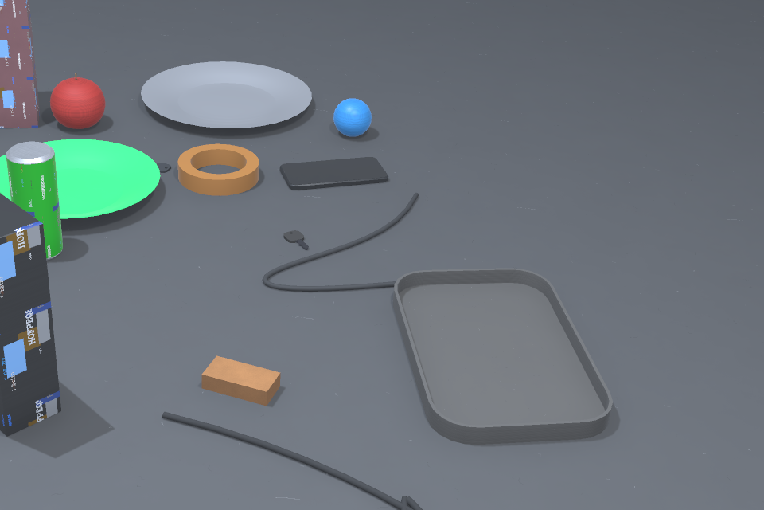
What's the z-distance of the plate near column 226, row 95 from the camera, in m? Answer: 1.77 m
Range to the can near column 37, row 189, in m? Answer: 1.27 m
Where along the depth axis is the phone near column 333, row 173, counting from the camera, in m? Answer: 1.55 m
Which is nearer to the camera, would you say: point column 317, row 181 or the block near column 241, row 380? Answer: The block near column 241, row 380
